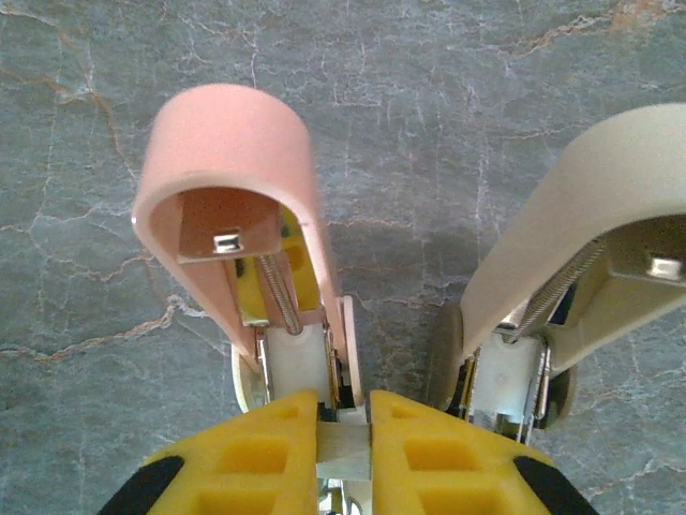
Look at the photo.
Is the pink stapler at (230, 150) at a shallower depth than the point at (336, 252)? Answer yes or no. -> yes
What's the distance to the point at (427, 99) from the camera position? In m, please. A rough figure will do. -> 0.12 meters
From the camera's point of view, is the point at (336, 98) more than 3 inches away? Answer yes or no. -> yes
